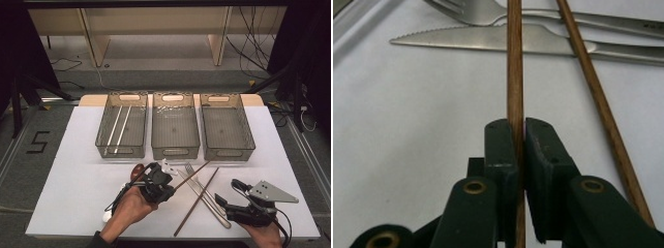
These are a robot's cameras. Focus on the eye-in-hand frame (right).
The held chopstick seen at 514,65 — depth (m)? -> 0.093 m
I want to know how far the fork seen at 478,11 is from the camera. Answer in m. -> 0.182 m
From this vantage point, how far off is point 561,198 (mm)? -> 76 mm
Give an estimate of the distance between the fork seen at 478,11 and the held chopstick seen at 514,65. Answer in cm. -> 10.5 cm
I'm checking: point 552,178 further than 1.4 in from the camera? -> yes
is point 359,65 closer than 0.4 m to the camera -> yes
